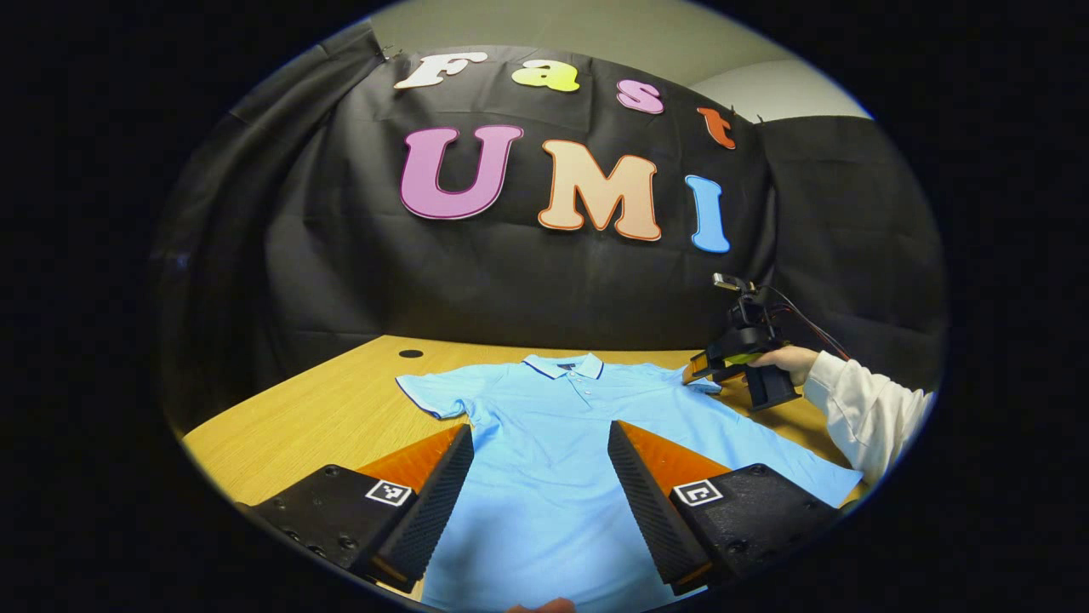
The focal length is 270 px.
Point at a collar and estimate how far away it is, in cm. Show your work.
Location: (542, 364)
Opposite edges: (530, 366), (602, 366)
Size in pixels = 602 - 530 = 72 px
Real size ~ 14.6 cm
Distance from the camera = focal length * real size / size in pixels = 270 * 14.6 / 72 = 54.8 cm
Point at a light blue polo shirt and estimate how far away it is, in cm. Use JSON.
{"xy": [531, 407], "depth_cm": 34.8}
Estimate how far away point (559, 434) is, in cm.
28.0
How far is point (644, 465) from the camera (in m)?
0.093
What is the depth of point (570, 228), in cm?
62.8
